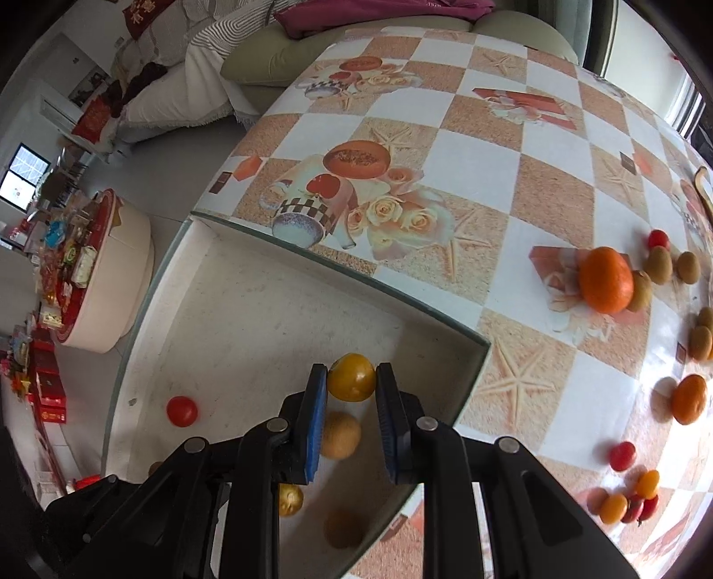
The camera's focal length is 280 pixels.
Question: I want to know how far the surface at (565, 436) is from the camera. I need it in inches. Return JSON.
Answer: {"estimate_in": 4.1}

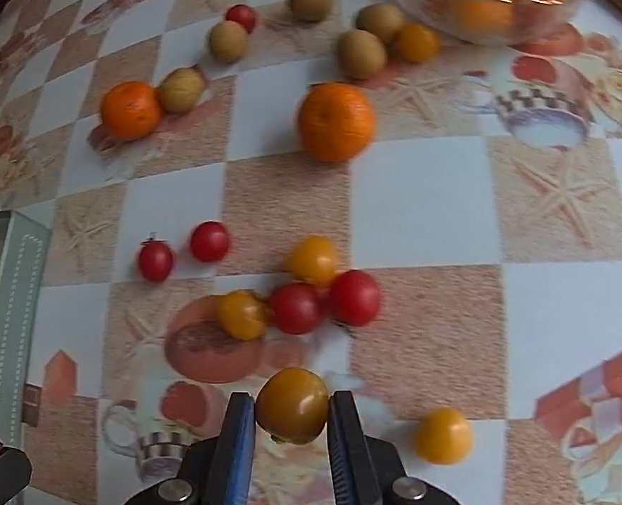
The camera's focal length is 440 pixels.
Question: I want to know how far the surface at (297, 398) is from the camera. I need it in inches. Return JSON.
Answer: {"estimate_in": 4.3}

